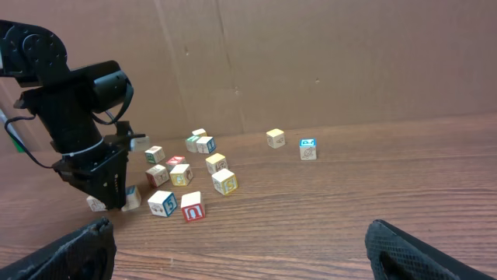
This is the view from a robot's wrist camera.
Q: Does aligning the hand with the blue-faced cube at x=307, y=143 involve moving right?
A: yes
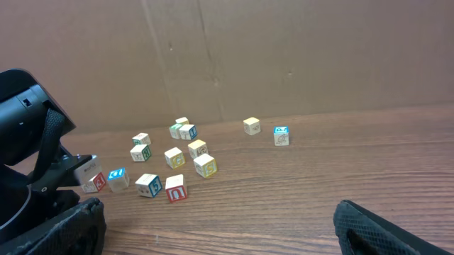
Q: Does aligning the hand with the blue-faced cube at x=281, y=130 involve moving right?
A: yes
